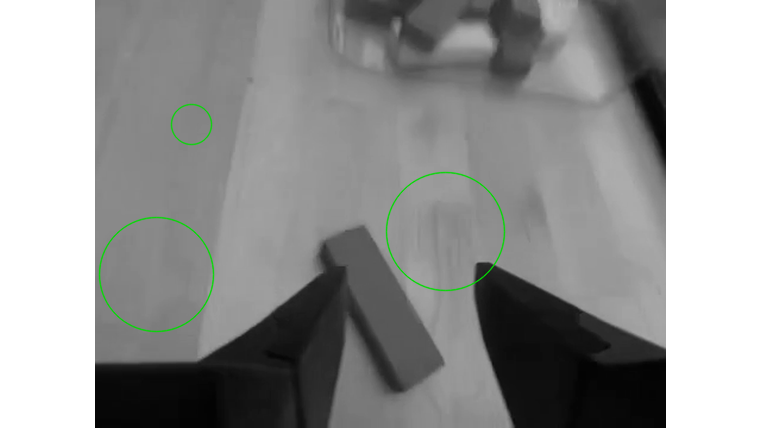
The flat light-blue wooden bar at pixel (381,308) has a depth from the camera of 6.9 in.
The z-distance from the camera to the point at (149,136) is 7.8 in.
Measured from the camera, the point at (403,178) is 8.8 in away.
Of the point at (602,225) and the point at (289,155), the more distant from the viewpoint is the point at (602,225).
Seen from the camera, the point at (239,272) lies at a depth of 7.0 in.
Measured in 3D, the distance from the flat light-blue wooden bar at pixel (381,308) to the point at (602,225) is 6.4 in.
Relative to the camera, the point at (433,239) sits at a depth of 8.3 in.
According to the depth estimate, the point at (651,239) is 9.9 in from the camera.
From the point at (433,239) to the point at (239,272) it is 4.0 in.
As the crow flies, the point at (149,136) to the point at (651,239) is 12.1 in.
